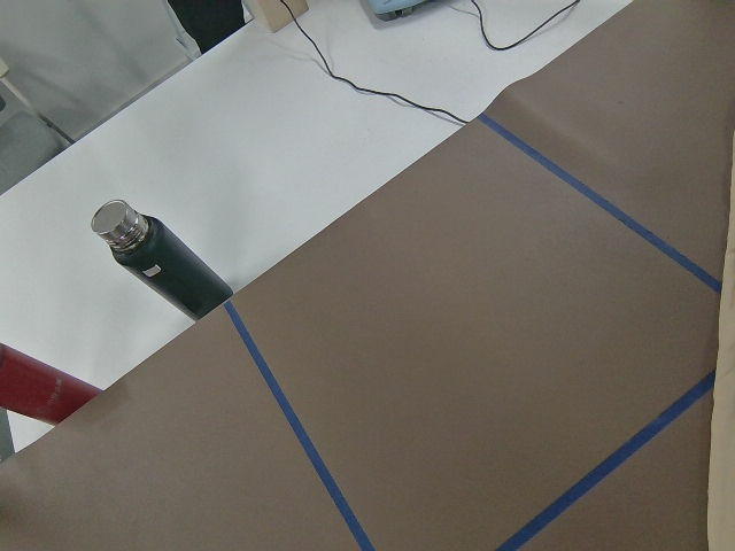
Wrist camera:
<question>Which one is more distant from the lens: the spot at pixel (525, 251) or the spot at pixel (325, 517)?</question>
<answer>The spot at pixel (525, 251).</answer>
<question>From the camera, how far is the spot at pixel (702, 274)? Round it. Don't use digits.</question>
<answer>Fifty-one centimetres.</answer>
<question>Checking: how far is the spot at pixel (170, 188) from my camera right now? Round it. Don't use digits.</question>
<answer>Ninety-five centimetres.</answer>
<question>does the spot at pixel (76, 303) sit closer to the lens than the spot at pixel (364, 404) does
True or false?</question>
<answer>False.</answer>
